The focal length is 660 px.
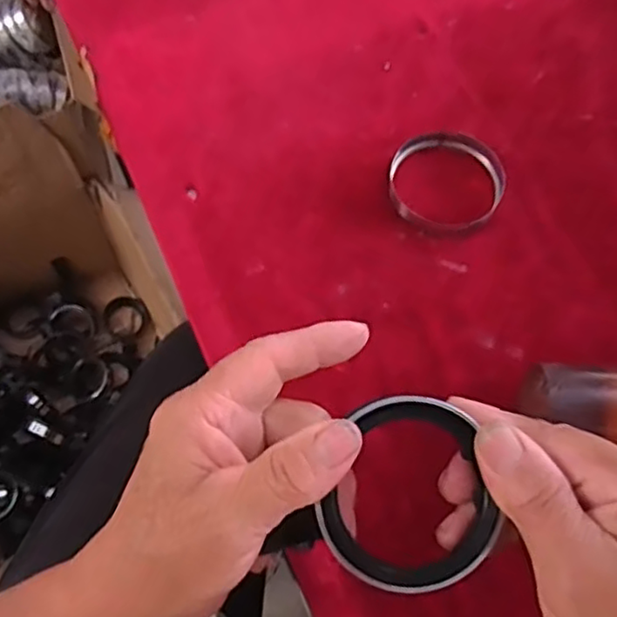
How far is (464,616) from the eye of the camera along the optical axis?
312 mm

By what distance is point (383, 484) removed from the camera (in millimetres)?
341

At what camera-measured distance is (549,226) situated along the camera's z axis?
41.6cm

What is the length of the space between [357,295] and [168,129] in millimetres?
172

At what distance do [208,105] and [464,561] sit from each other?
0.345m

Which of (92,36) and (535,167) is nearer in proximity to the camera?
(535,167)

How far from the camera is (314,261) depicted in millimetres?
406

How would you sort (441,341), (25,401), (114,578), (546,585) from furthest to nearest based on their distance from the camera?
(25,401) > (441,341) > (114,578) > (546,585)

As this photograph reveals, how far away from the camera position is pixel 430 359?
1.236ft

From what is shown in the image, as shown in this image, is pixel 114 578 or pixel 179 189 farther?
pixel 179 189

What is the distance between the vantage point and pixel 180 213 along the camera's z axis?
416 mm

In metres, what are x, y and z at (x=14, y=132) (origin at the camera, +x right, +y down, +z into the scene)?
(-0.382, -0.229, 0.879)

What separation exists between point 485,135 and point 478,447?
273 millimetres

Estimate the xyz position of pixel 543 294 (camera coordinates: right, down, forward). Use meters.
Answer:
(0.142, -0.009, 0.396)

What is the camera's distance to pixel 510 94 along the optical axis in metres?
0.468

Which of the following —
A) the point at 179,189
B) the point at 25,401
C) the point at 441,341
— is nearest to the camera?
the point at 441,341

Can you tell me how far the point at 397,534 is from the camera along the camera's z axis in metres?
0.334

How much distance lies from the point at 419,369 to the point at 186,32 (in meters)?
0.301

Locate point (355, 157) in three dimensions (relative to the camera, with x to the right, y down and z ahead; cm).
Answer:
(3.1, -9.9, 43.8)

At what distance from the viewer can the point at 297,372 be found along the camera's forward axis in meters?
0.269

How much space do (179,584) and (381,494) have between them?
13.8cm

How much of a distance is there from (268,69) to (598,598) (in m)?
0.396

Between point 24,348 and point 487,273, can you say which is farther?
point 24,348
